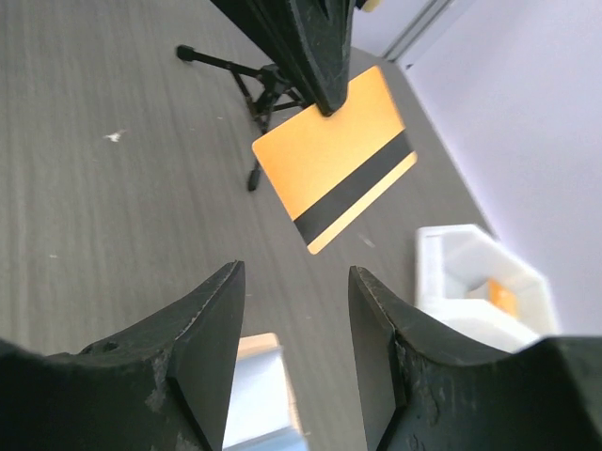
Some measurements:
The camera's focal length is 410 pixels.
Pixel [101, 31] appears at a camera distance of 42.0 centimetres.
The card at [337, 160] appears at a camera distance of 17.7 centimetres.
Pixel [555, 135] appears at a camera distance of 64.6 centimetres.
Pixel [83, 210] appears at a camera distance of 31.0 centimetres.
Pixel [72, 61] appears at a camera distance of 37.9 centimetres.
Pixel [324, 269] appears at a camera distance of 42.2 centimetres.
